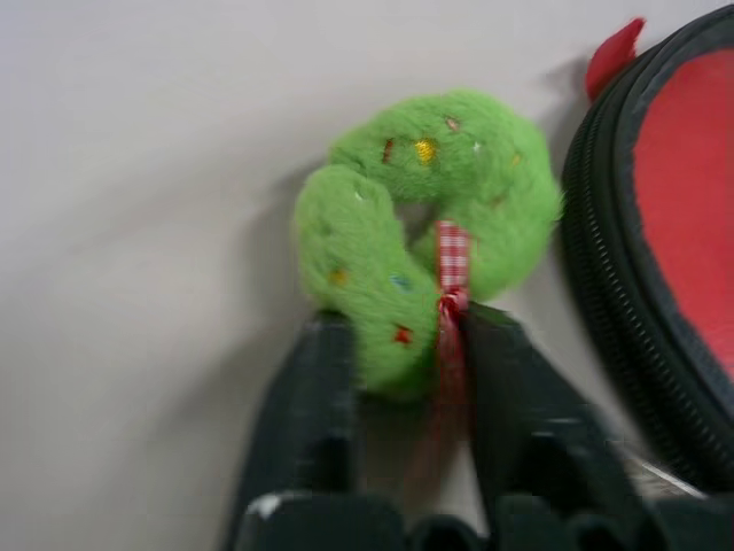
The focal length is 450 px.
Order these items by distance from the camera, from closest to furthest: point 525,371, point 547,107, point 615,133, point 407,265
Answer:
point 525,371 → point 407,265 → point 615,133 → point 547,107

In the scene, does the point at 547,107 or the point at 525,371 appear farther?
the point at 547,107

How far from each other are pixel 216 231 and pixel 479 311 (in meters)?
0.07

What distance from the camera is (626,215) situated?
0.357 feet

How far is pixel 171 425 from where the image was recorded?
0.10 metres

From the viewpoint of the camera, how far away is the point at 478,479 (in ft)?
0.26

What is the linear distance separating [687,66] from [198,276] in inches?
6.59

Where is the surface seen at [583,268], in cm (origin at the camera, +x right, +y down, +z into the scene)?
(5.6, -0.2, 11.6)

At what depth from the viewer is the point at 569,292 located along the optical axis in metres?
0.12

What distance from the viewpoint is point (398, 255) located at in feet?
0.31

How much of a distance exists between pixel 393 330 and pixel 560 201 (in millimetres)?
57

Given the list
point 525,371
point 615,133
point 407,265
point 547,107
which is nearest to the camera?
point 525,371

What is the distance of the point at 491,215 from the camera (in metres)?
0.10

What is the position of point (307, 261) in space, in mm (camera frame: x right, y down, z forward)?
(-12, -3, 94)

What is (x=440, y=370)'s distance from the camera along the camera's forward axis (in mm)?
93

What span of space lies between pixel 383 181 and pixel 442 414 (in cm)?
5.5

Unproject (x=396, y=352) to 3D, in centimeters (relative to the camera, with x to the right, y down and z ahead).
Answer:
(0.6, 1.5, 8.7)

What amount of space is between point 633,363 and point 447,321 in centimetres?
4.8

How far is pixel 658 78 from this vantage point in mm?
130

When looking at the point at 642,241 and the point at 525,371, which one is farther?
the point at 642,241

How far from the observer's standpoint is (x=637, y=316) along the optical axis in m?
0.10

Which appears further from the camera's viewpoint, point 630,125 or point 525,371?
point 630,125

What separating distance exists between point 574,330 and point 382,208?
64 mm
